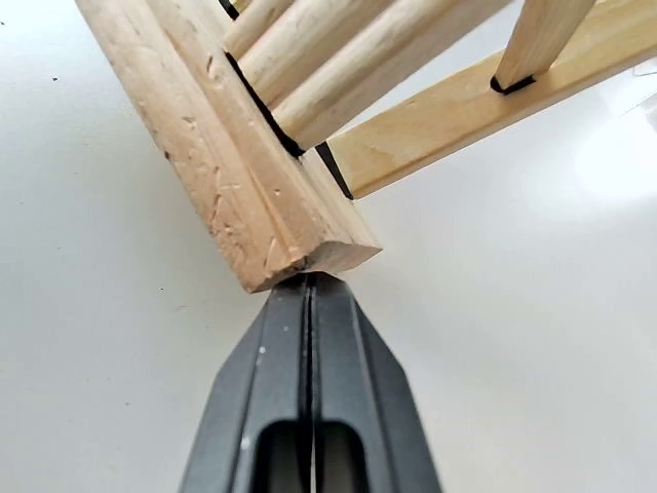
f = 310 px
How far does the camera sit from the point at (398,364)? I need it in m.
0.064
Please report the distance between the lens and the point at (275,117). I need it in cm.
8.3
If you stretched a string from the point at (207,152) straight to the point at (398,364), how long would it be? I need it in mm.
69
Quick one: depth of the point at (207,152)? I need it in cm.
8.1
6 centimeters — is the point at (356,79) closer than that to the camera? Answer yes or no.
No
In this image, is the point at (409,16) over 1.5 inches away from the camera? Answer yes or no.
Yes
